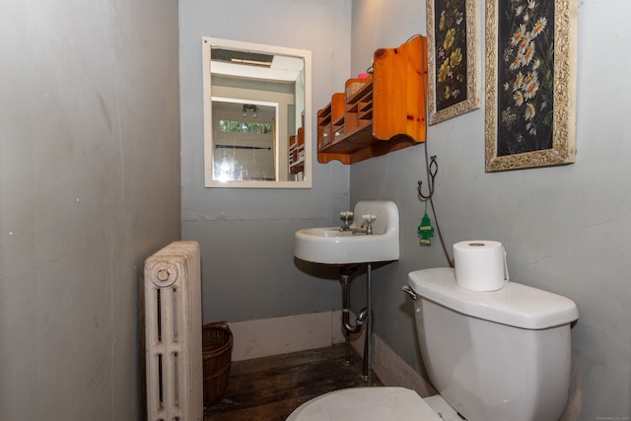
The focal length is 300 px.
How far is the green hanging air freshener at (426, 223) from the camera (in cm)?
122.0
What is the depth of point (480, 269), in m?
0.761
